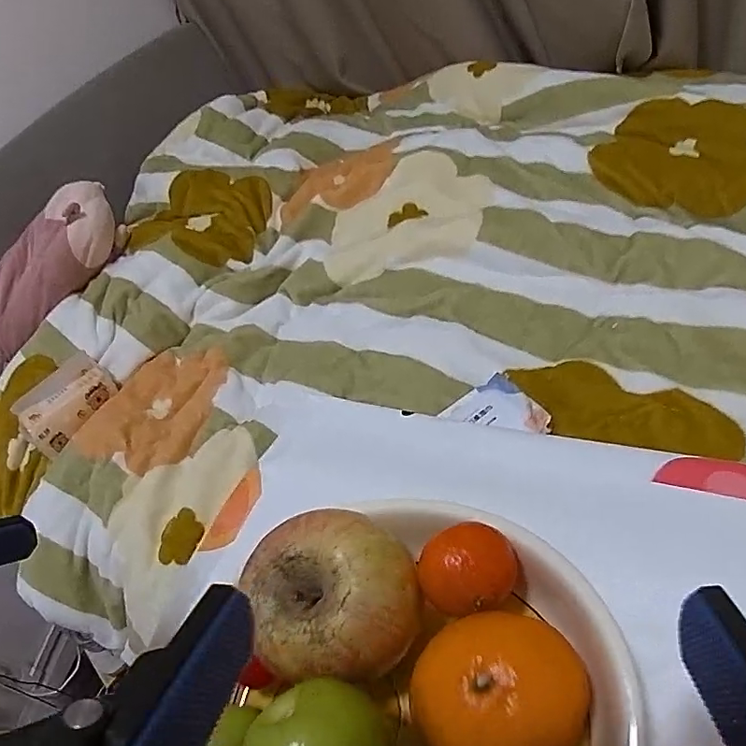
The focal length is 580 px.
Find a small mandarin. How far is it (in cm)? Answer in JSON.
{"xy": [466, 566], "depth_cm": 20.2}
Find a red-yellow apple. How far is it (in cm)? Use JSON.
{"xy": [329, 593], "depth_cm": 19.4}
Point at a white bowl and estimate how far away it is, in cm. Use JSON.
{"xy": [624, 667], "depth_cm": 17.8}
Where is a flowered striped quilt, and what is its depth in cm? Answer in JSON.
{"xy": [647, 247], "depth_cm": 61.1}
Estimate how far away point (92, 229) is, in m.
0.767
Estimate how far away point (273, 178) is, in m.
0.933
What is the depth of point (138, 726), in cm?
6.7
